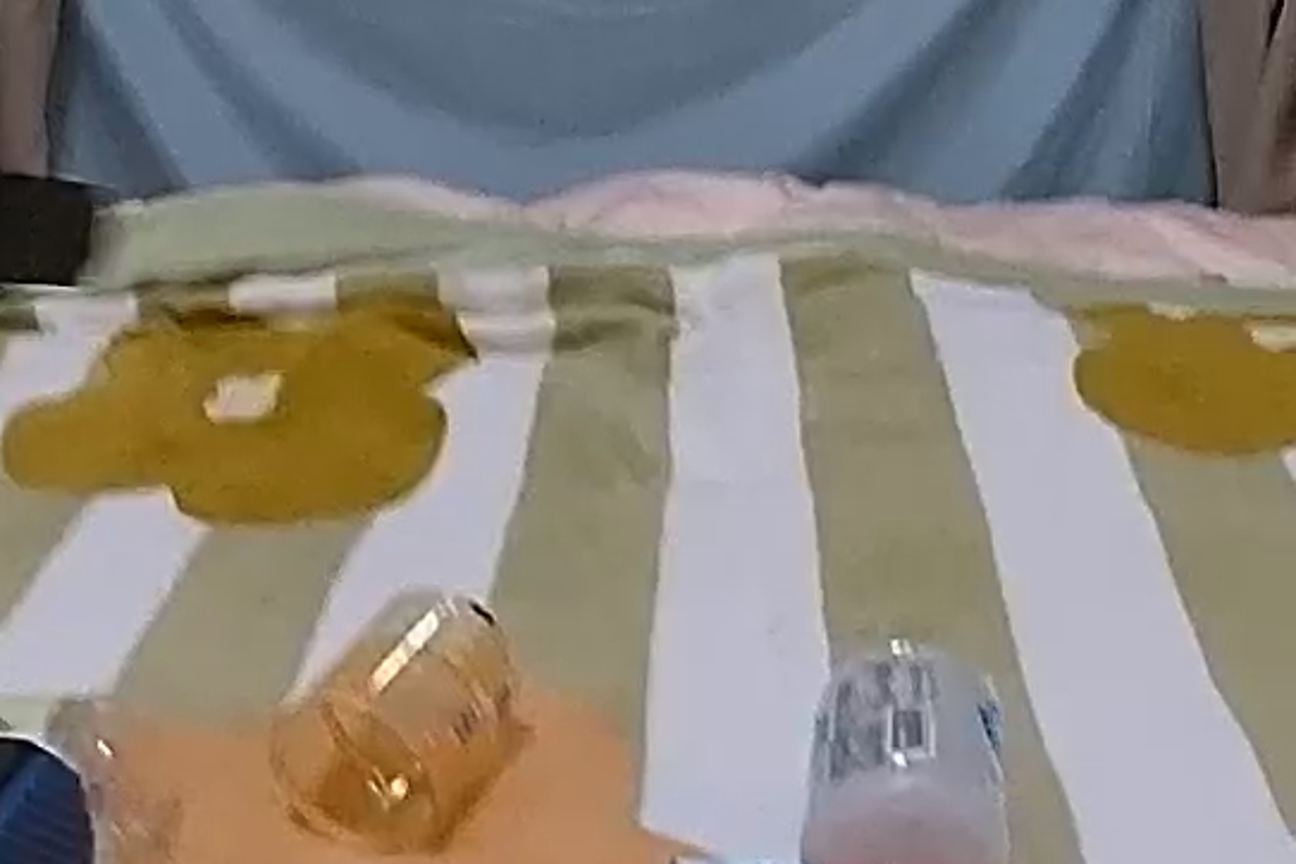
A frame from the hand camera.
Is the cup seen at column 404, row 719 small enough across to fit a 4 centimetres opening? No
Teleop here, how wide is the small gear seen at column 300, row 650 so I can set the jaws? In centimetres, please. There isn't a small gear in this view.
